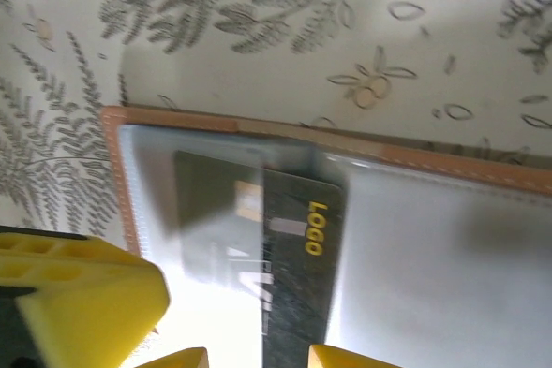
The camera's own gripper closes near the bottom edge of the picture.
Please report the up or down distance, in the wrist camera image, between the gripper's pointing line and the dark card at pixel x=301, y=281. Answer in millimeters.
Up: 12 millimetres.
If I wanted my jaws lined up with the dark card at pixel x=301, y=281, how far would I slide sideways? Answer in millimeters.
Right: 12 millimetres.
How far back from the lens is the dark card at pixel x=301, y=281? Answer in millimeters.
106 millimetres.
